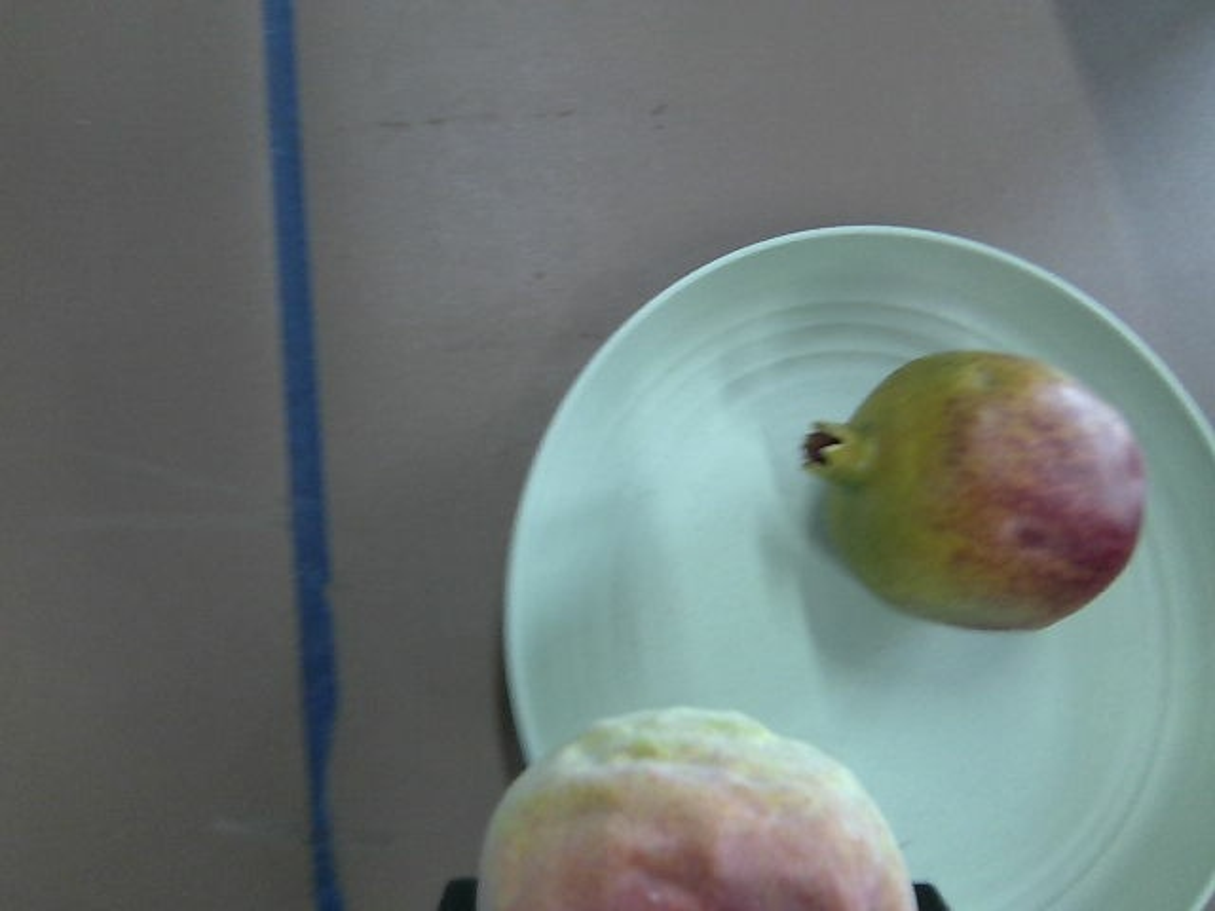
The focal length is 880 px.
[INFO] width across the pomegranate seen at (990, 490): 7.7 centimetres
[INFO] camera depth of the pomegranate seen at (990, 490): 20.9 centimetres
